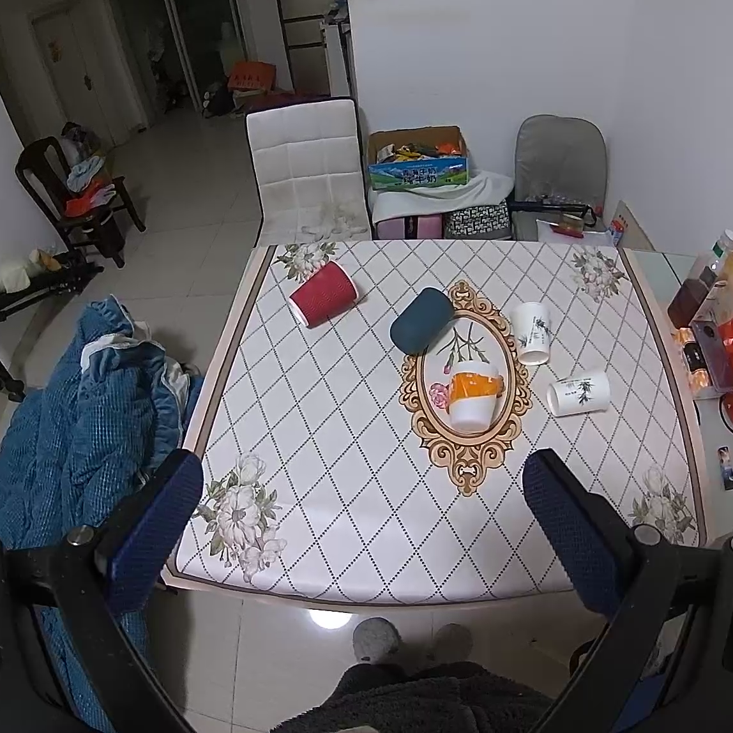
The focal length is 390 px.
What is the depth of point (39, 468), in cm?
88.2
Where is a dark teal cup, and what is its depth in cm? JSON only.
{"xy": [420, 318], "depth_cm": 64.7}
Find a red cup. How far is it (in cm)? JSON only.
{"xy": [325, 294], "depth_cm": 69.9}
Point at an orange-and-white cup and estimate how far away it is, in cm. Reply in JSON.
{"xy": [474, 394], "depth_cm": 54.1}
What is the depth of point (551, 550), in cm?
44.7
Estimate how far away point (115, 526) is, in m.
0.072
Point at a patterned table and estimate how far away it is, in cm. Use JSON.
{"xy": [332, 477], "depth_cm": 55.5}
